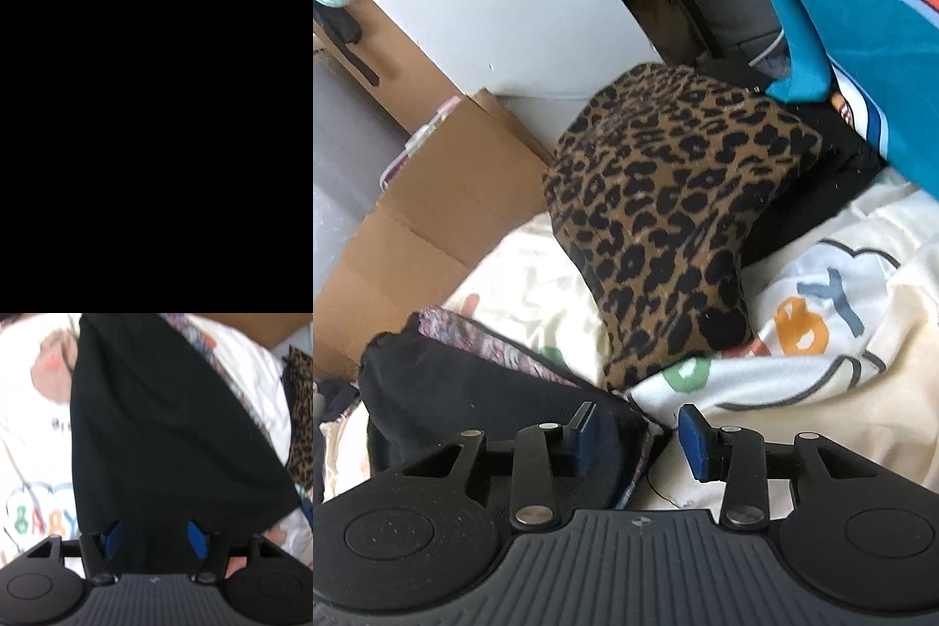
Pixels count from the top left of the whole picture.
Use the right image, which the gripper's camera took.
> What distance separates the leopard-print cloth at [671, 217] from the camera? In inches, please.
~9.2 in
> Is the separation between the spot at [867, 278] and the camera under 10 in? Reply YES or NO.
YES
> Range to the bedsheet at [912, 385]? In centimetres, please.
~12.2 cm
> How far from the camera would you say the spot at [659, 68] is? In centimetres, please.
~34.9 cm
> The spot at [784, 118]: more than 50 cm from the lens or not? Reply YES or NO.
NO
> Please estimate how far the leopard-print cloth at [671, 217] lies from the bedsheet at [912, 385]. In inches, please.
~7.0 in
